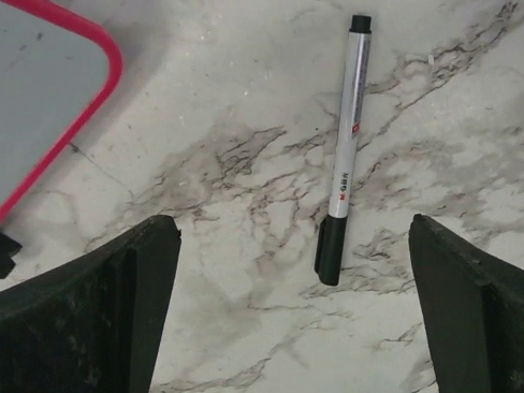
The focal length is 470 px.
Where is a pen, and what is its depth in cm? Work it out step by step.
Position in the image: (344, 142)
Edges: (325, 284), (363, 15)
Size in the image = sqrt((363 - 325)^2 + (284 - 15)^2) = 272 px
Real size: about 14.0 cm
Distance = focal length * real size / size in the image = 470 * 14.0 / 272 = 24.2 cm
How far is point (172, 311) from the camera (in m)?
0.278
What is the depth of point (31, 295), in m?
0.083
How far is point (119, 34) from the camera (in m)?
0.222
